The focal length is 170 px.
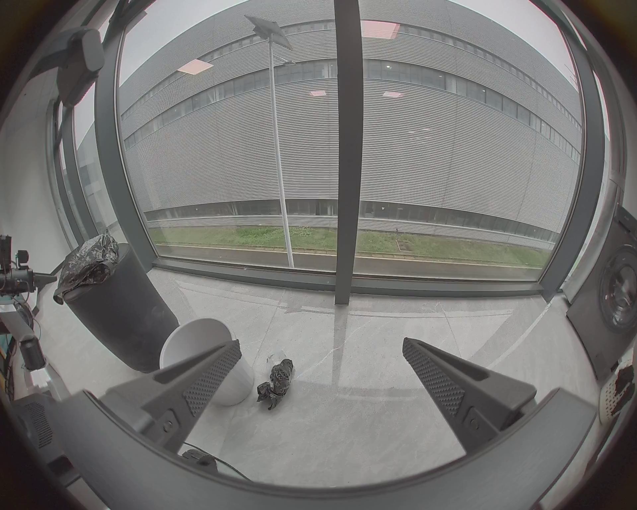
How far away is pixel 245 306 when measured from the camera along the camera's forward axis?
0.76 m

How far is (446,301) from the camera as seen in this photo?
0.71 m

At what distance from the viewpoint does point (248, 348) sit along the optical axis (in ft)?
1.94

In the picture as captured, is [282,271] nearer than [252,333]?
No

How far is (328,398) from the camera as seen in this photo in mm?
443

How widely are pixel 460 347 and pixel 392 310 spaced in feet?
1.09

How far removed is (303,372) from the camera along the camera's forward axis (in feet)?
1.70

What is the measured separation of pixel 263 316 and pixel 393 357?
55.6 cm

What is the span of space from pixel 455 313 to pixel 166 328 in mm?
1253

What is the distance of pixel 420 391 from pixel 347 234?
1.925 feet

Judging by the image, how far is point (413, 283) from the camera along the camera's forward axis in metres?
0.78

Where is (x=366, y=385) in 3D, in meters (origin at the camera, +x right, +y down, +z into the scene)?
(0.157, 0.426, 0.468)

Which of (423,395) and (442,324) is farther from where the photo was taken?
(442,324)

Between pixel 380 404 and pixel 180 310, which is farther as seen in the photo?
pixel 180 310

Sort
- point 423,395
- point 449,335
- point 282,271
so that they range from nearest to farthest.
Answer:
1. point 423,395
2. point 449,335
3. point 282,271

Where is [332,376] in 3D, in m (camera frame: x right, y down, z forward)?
(0.046, 0.406, 0.505)

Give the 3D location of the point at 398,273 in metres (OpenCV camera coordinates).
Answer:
(0.409, 0.090, 0.829)

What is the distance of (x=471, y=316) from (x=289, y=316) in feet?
2.81

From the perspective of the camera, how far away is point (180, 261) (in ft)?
3.30

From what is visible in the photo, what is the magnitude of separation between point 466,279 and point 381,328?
0.59m

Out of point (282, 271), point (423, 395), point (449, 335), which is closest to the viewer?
point (423, 395)

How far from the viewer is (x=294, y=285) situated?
2.815 feet

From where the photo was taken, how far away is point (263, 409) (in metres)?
0.41
